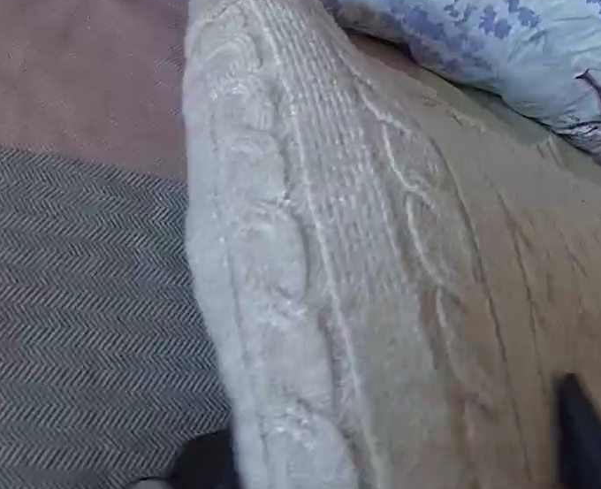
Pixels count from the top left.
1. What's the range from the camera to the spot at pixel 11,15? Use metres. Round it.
about 0.13 metres
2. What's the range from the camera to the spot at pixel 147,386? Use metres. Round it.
about 0.11 metres
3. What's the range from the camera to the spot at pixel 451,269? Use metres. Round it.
about 0.10 metres
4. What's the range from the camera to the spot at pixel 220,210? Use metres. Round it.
about 0.11 metres
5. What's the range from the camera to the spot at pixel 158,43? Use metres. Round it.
about 0.15 metres
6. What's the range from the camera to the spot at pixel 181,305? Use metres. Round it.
about 0.12 metres
